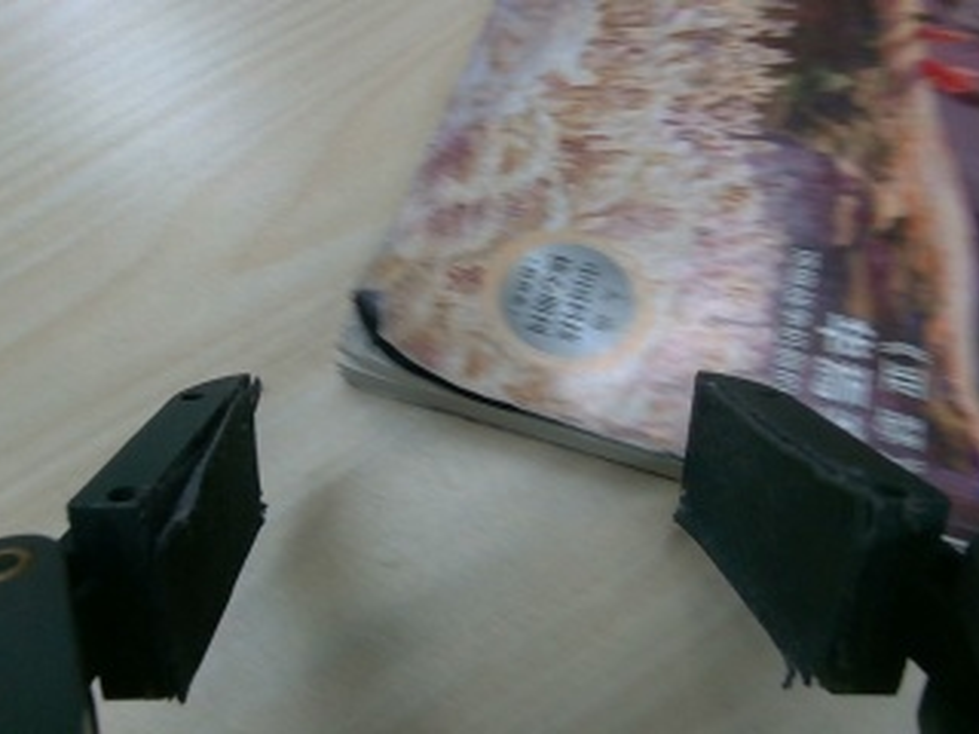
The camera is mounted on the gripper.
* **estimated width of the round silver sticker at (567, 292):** 2.3 cm
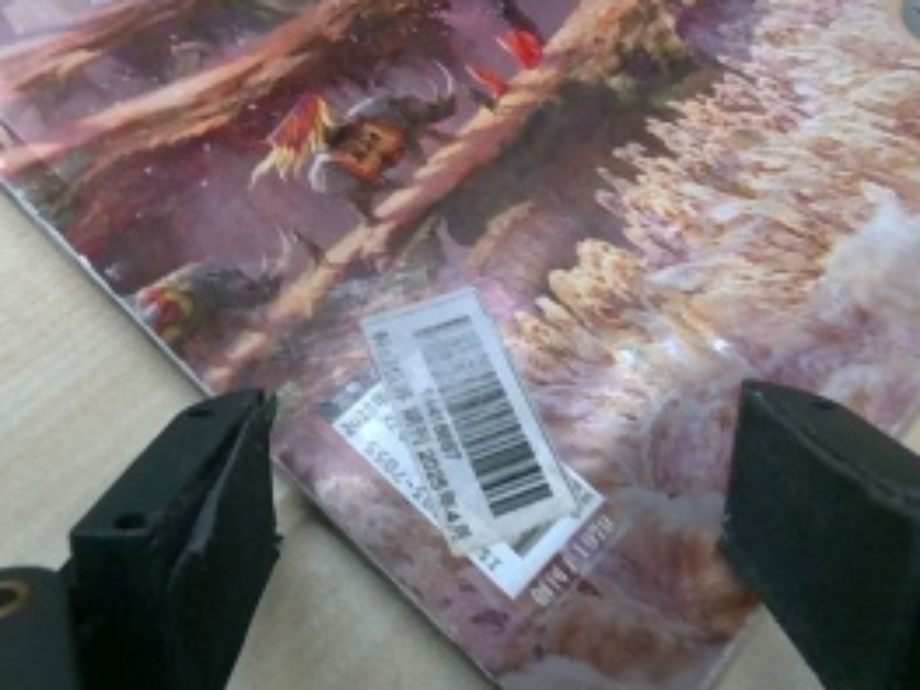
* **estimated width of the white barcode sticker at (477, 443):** 1.9 cm
